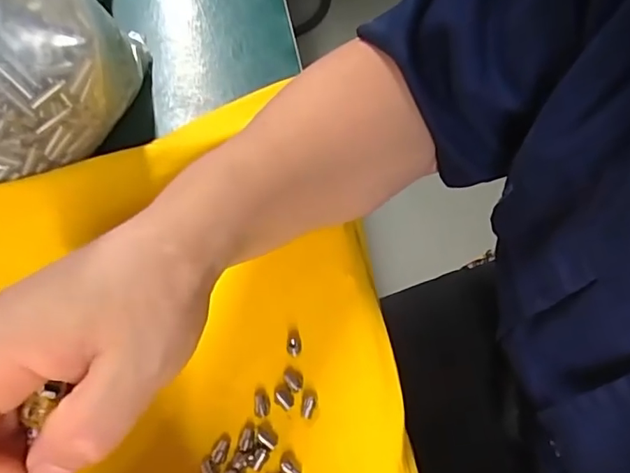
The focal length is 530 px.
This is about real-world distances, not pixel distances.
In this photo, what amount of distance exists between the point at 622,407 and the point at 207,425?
0.621 ft

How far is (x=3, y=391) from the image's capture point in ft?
0.518

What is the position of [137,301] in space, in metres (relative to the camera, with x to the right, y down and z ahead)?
(-0.058, 0.021, 0.174)

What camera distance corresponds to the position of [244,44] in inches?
15.18

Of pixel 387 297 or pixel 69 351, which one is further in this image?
pixel 387 297

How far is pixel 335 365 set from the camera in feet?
0.903

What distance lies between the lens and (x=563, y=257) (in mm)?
239

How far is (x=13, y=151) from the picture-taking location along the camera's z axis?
0.273 metres

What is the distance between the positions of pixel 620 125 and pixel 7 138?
0.925 ft

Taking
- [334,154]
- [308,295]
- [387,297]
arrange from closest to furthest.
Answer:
[334,154] → [308,295] → [387,297]

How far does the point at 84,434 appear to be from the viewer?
6.22 inches

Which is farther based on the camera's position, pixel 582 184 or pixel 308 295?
pixel 308 295

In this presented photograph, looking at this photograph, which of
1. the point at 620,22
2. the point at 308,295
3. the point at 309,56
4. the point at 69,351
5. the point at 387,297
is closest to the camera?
the point at 69,351

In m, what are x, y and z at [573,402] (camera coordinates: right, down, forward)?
(0.121, 0.078, 0.247)

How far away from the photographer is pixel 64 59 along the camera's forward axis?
0.844 ft

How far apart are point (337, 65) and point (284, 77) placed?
8.7 cm

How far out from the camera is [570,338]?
0.250 meters

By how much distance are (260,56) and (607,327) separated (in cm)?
27.9

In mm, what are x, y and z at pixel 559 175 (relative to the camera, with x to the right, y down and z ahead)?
(108, -27, 232)

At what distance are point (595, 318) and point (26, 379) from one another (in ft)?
0.736

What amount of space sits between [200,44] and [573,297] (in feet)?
0.976

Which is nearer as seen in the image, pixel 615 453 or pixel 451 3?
pixel 615 453

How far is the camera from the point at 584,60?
0.206m
